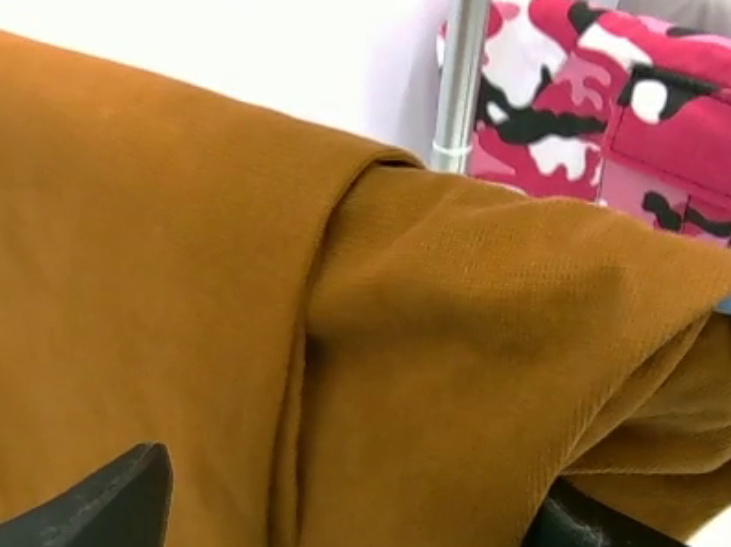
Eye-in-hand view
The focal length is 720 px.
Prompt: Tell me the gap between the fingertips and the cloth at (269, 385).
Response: 0.026 meters, roughly.

